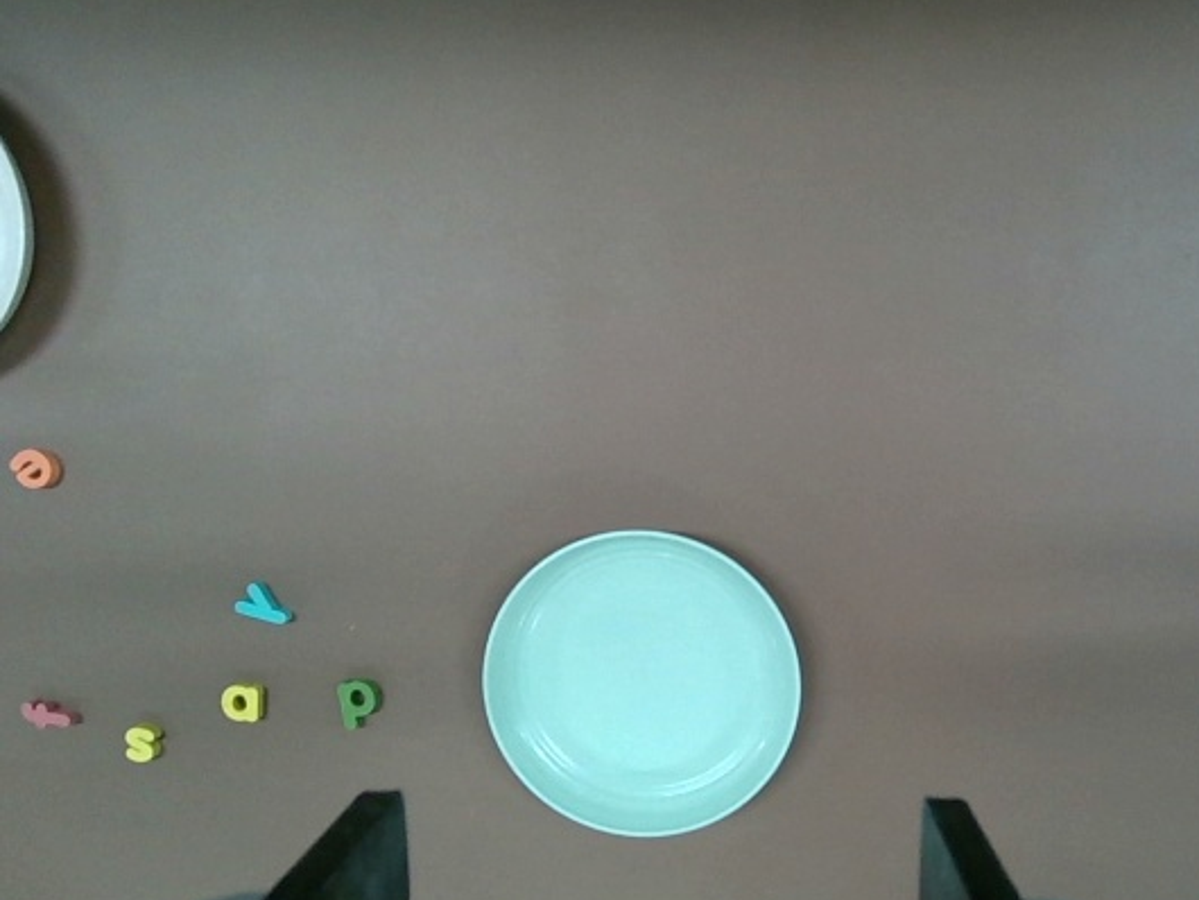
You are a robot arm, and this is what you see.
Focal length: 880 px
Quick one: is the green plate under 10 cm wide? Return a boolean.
false
